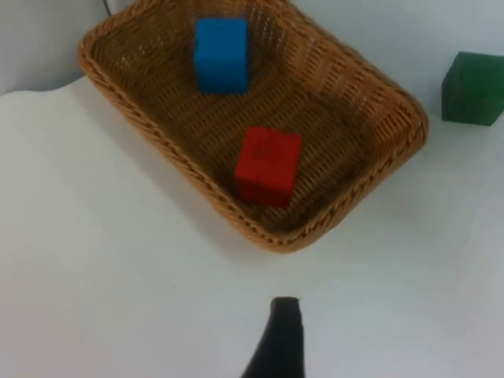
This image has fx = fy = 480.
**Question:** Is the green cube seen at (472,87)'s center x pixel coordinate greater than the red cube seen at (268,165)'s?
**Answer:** yes

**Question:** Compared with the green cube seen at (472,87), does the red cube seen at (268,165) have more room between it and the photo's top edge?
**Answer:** yes

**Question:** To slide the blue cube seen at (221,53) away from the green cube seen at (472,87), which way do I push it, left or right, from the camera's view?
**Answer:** left

